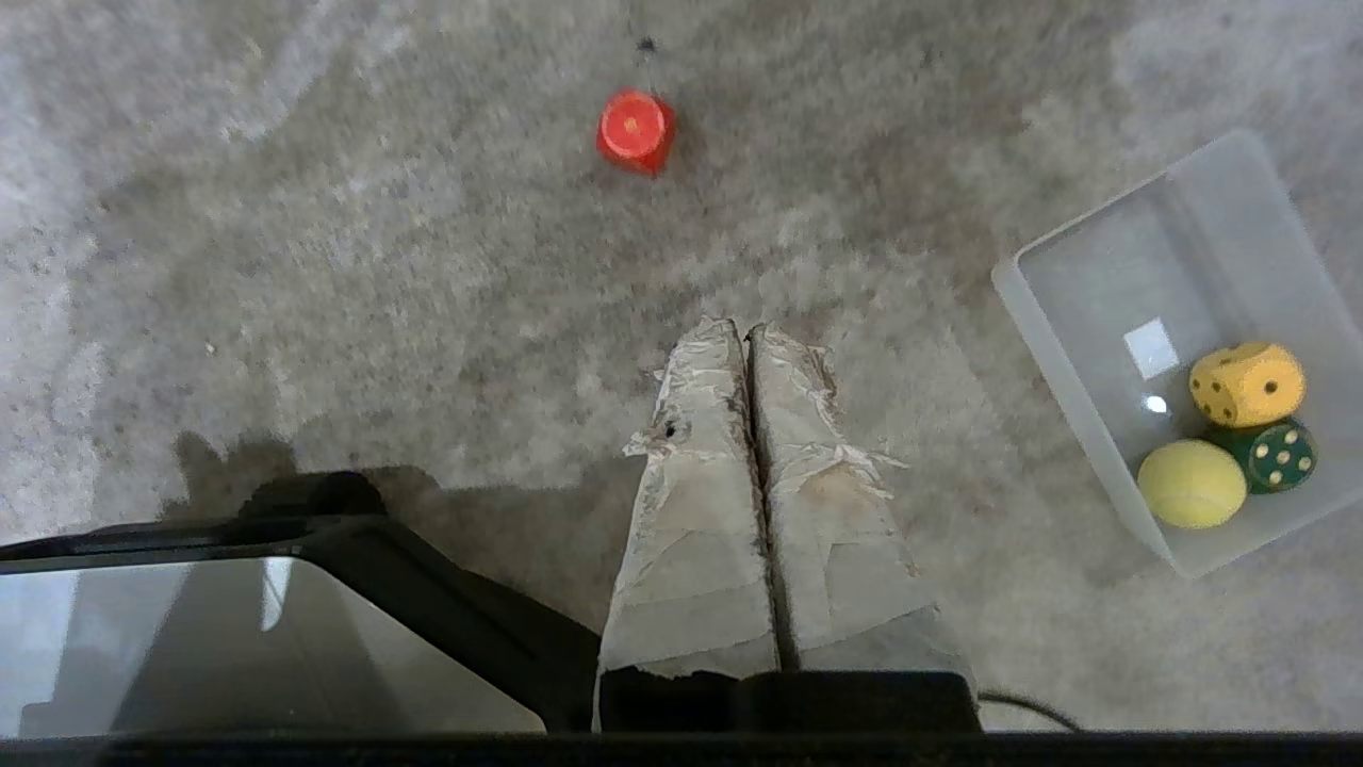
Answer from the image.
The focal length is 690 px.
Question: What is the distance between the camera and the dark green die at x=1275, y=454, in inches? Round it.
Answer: 19 in

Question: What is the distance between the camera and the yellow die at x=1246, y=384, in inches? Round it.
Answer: 19 in

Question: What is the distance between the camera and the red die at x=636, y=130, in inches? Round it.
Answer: 20 in

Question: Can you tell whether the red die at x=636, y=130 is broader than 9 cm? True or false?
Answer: false

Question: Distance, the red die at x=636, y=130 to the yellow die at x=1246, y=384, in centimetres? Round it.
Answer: 48 cm

